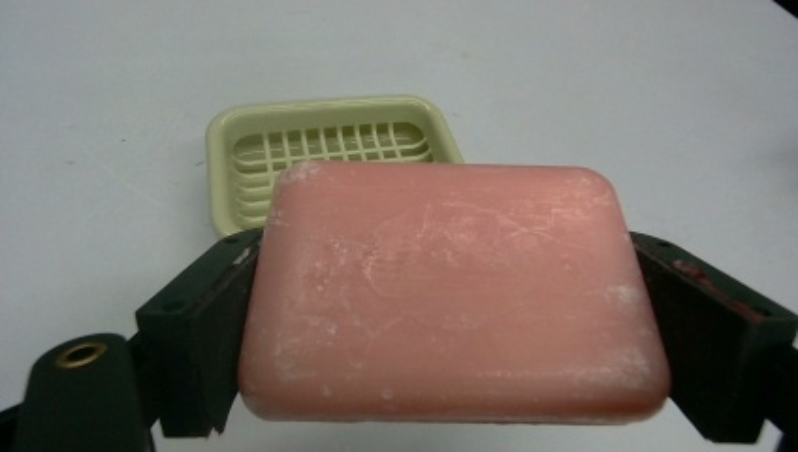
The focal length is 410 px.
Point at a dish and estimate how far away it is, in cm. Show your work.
Location: (330, 149)
Opposite edges: (210, 179), (435, 106)
Apparent size = √((435 − 210)² + (179 − 106)²) = 237 px
True size ≈ 12.3 cm
Distance from the camera = focal length × true size ÷ apparent size = 410 × 12.3 ÷ 237 = 21.3 cm
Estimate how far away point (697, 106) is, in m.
0.33
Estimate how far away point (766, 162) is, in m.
0.30
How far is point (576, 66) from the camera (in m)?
0.33
